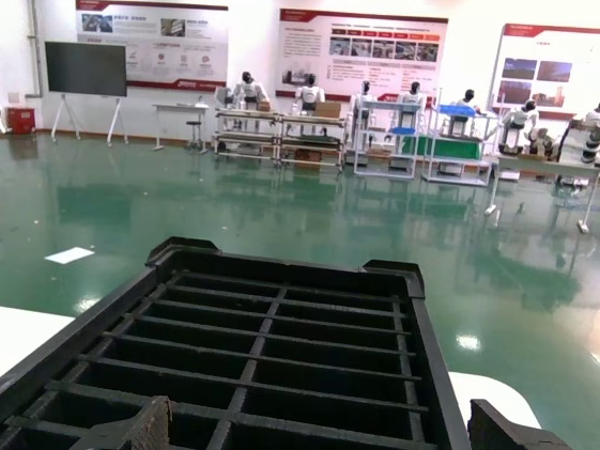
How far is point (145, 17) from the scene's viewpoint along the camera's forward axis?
632.2cm

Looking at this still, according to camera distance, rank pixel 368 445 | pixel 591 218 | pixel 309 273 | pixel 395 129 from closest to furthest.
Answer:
1. pixel 368 445
2. pixel 309 273
3. pixel 591 218
4. pixel 395 129

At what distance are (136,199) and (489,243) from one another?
345.0 centimetres

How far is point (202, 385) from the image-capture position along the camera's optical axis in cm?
35.4

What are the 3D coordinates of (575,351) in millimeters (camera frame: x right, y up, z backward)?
(1432, -656, -2163)

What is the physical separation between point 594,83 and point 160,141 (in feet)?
21.587

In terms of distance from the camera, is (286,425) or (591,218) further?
(591,218)

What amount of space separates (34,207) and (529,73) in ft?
21.574

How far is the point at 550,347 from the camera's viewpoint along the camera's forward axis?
2176 millimetres

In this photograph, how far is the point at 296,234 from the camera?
11.834 feet

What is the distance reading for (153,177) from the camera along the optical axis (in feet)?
16.773

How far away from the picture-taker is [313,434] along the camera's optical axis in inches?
11.53

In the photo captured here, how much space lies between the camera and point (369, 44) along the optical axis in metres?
6.321

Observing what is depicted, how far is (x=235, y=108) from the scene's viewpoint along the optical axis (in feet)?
19.922

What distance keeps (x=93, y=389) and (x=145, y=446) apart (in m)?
0.249

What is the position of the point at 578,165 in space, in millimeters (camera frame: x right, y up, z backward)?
(2833, 611, -4269)

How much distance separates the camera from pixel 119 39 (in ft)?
21.269

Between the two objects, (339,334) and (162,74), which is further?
(162,74)

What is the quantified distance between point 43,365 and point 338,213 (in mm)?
4061

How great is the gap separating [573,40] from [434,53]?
1.901 meters

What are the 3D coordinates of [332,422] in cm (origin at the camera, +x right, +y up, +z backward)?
(2.6, -16.0, -33.6)

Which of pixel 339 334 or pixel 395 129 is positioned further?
pixel 395 129

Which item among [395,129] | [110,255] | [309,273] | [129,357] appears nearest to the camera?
[129,357]
